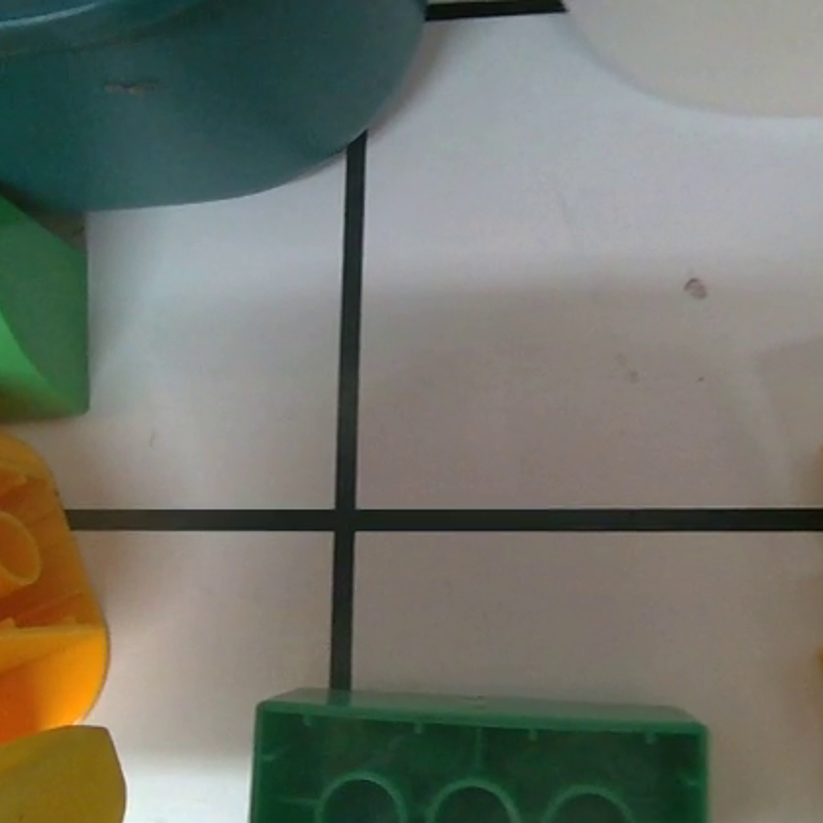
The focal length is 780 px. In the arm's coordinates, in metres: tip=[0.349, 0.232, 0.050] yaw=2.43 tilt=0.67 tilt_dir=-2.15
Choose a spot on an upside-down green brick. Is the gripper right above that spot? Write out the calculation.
Upside-down green brick: pixel (475, 814)
Where the gripper would land: (483, 742)
Gap right in the image ≈ -0.001 m
Gap up in the image ≈ -0.011 m
Image right, in the arm's axes = (cos(yaw), sin(yaw)) = (cos(2.43), sin(2.43)) = (-0.757, 0.653)
Image up, in the arm's axes = (-sin(yaw), cos(yaw)) = (-0.653, -0.757)
Move = gap right × image right + gap up × image up = -0.001 × (-0.757, 0.653) + (-0.011) × (-0.653, -0.757) = (0.008, 0.008) m
Target = tip + move = (0.349, 0.232) + (0.008, 0.008) = (0.357, 0.240) m
Distance to move = √(0.008² + 0.008²) = 0.011 m
Lined up (within 0.02 m)? 0.011 < 0.02, so yes
